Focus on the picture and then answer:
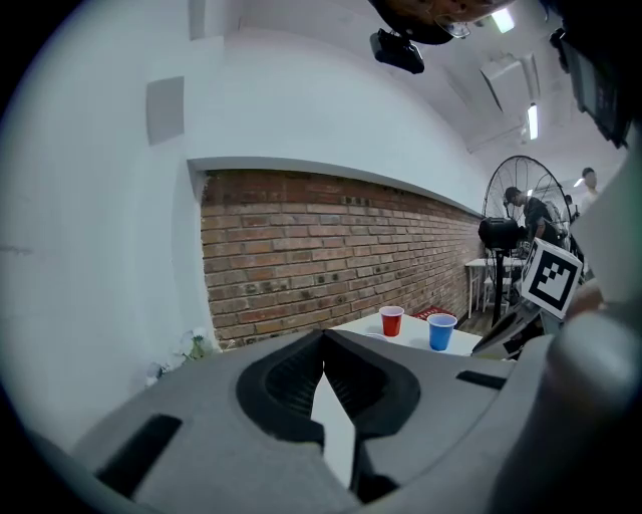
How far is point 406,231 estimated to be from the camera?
100.2 cm

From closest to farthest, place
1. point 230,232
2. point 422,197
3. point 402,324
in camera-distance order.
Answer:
point 402,324
point 230,232
point 422,197

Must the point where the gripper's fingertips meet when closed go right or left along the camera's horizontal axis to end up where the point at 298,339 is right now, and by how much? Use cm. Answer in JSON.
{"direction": "left", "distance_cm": 2.2}

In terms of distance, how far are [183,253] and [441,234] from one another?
6.024ft

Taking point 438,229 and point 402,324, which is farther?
point 438,229

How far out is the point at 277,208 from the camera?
2.179 ft

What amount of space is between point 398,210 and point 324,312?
850mm

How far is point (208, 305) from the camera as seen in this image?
1.723ft

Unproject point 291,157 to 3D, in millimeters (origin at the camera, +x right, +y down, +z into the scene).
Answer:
(-120, -406, 543)

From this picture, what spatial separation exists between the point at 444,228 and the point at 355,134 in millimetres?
1272

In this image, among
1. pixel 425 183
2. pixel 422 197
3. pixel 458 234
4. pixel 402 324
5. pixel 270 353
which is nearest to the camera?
pixel 270 353

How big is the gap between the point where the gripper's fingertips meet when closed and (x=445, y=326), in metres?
0.342

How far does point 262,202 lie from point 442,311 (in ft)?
4.459

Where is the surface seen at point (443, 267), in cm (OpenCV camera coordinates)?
(117.3, 10.0, 121.3)

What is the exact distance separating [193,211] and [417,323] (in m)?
0.933

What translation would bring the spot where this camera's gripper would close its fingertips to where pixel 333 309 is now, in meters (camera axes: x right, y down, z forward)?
(0.056, 0.215, 0.636)

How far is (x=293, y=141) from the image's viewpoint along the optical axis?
1.779 feet

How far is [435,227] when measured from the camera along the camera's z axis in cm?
118.4

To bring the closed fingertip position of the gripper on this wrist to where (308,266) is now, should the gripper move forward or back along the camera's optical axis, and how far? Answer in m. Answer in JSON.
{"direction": "forward", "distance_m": 0.598}

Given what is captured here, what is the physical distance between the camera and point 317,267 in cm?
72.5

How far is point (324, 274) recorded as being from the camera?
2.419 ft

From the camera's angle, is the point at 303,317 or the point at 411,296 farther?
the point at 411,296

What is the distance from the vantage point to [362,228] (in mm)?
844

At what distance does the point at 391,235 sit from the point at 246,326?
3.183 feet

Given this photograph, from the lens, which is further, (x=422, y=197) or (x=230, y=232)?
(x=422, y=197)

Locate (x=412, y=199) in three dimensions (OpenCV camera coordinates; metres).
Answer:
(0.730, -0.461, 1.055)

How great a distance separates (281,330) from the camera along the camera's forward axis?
2.097ft
